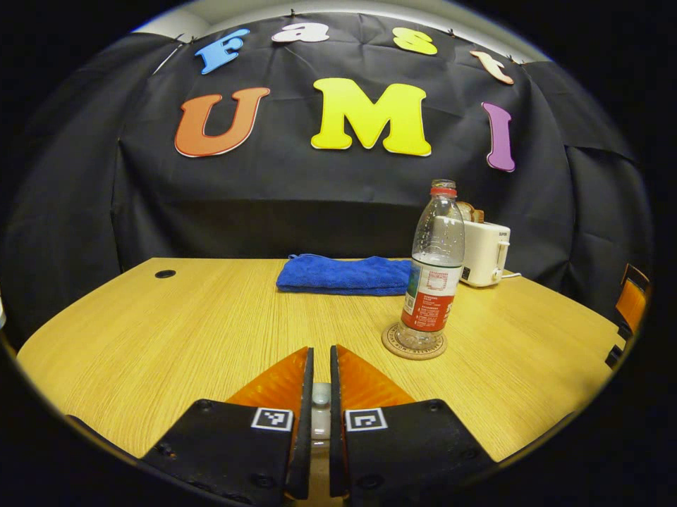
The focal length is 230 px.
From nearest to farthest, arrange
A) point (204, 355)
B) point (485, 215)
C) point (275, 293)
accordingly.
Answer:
point (204, 355), point (275, 293), point (485, 215)

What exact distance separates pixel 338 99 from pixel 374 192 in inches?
13.40

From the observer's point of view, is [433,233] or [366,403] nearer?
[366,403]

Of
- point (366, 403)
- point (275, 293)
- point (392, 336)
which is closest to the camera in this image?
point (366, 403)

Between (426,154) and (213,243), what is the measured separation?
0.675 metres

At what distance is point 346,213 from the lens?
1.906ft

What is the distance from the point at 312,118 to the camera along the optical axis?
1.712 ft

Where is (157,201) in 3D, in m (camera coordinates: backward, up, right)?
(-0.514, 0.187, -0.555)

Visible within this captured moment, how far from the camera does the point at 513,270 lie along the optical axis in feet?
2.117

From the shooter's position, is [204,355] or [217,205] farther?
[217,205]

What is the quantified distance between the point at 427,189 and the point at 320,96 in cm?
43.8

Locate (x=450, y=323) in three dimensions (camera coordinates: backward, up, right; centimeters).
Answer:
(-30.5, -12.2, 17.5)

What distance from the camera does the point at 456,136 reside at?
543 mm

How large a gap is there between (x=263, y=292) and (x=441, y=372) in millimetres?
324

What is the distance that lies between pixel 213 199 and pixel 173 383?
53.4cm

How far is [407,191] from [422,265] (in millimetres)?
423

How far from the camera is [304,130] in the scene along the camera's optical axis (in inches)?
20.77

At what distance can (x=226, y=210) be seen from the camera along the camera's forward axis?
0.545 metres

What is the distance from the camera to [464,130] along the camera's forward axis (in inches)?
21.14

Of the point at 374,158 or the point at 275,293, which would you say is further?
the point at 374,158

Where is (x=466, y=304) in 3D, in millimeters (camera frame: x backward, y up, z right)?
(-370, -108, 245)

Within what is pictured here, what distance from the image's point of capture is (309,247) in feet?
1.972

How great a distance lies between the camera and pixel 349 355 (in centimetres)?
13.3
